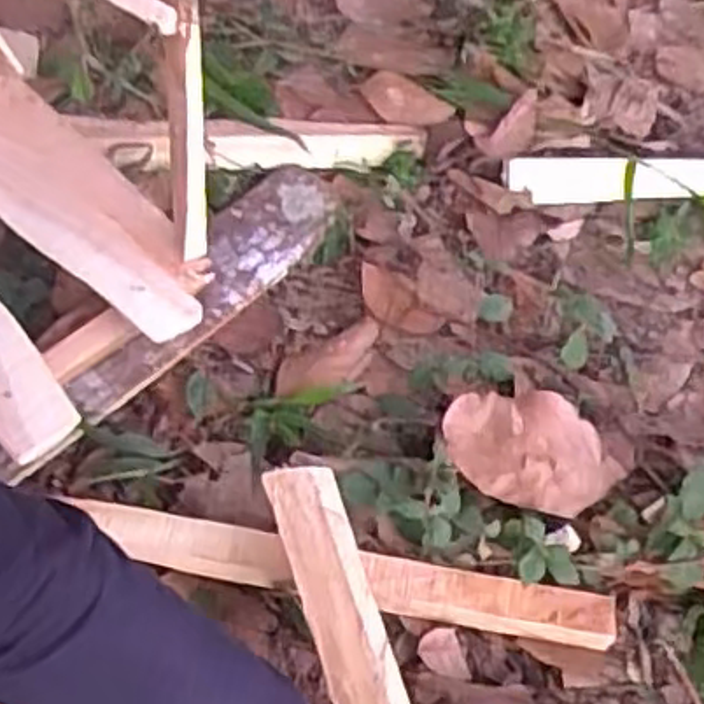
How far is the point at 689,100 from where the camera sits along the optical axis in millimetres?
1088

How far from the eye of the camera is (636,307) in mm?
932

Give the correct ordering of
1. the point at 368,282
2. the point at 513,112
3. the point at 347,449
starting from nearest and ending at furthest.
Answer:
the point at 347,449, the point at 368,282, the point at 513,112

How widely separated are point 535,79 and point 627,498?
456 millimetres

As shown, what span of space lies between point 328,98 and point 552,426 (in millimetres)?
421

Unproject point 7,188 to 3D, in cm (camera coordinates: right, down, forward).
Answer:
(-28.2, -13.4, 83.1)

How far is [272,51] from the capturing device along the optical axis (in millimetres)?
1051

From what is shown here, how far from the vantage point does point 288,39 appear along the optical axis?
41.97 inches

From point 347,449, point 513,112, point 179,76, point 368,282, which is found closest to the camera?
point 179,76

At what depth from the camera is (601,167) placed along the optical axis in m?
1.001

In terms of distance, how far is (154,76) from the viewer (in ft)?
3.267

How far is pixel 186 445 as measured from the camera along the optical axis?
0.809 meters

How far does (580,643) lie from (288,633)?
211 millimetres

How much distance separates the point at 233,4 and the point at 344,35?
0.117 m

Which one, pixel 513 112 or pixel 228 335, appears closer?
pixel 228 335

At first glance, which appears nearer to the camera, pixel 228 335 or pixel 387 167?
pixel 228 335

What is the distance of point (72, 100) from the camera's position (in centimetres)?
96.0

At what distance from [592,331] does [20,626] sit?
24.03 inches

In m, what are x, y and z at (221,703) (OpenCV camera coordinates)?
(-0.063, 0.170, 0.480)

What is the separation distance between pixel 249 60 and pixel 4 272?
345mm

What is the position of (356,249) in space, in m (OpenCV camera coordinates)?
(0.003, -0.093, 0.943)

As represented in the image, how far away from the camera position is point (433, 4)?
1134mm

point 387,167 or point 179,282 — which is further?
point 387,167
